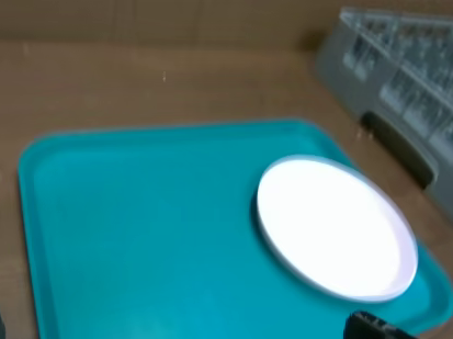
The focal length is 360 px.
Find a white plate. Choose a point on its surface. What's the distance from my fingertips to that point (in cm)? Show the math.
Where the fingertips would meet: at (173, 324), depth: about 9.5 cm
White plate: at (333, 225), depth: about 41.2 cm
Ahead = object depth - fingertip depth = 41.2 - 9.5 = 31.7 cm
Right of the fingertips: about 18.3 cm
Down from the fingertips: about -0.2 cm
Distance = sqrt(ahead^2 + right^2 + down^2) = sqrt(31.7^2 + 18.3^2 + (-0.2)^2) = 36.6 cm
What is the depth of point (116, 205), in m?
0.367
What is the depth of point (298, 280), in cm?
35.8
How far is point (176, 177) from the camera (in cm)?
41.1
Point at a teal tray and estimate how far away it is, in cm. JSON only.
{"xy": [176, 313], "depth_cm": 30.9}
